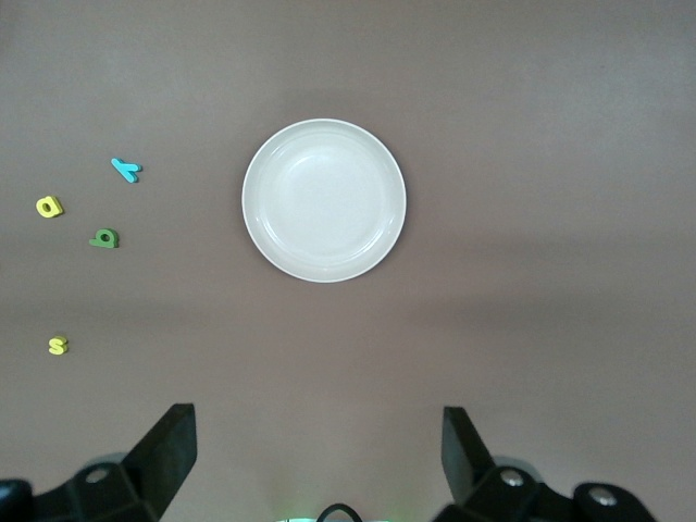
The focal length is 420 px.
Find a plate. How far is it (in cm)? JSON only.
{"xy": [324, 190], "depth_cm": 52.3}
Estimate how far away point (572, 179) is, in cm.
52.3
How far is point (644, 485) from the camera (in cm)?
63.8
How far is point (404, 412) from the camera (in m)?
0.611
